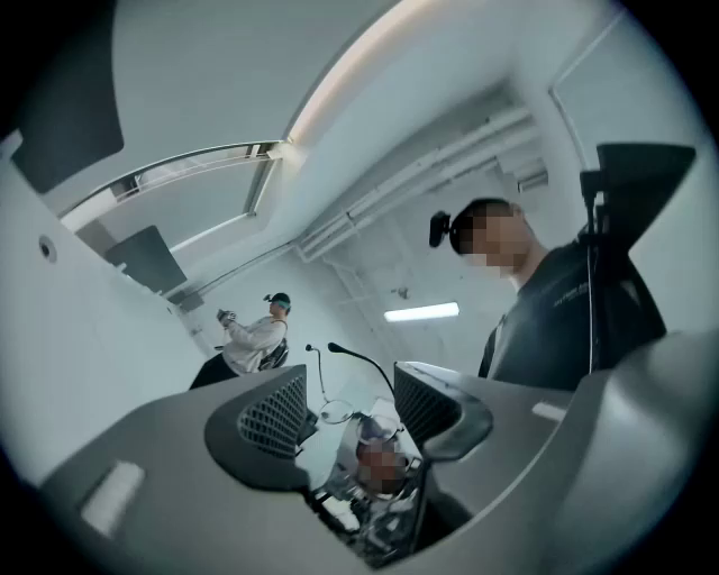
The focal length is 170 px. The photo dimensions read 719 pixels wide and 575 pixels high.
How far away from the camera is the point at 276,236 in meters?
1.800

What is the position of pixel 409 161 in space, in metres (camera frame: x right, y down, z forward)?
(0.472, -1.155, 1.315)

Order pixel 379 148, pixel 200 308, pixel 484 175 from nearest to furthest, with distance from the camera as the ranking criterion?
pixel 379 148
pixel 484 175
pixel 200 308

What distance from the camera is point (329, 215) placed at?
206.6 centimetres

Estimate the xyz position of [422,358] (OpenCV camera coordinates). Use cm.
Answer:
(142.4, 158.6, 342.7)

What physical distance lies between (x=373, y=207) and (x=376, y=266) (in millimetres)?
1205

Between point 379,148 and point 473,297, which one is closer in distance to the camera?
point 379,148

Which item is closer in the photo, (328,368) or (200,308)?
(200,308)

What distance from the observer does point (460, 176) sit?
1210 mm

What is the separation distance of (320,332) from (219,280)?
69.92 inches

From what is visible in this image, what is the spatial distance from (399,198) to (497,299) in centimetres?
189.2

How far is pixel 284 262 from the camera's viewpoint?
2627mm

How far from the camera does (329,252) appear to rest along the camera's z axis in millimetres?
2875

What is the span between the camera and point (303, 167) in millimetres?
821

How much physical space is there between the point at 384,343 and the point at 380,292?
1.438m

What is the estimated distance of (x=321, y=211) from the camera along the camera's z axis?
200.7cm

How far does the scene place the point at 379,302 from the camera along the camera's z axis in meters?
3.208
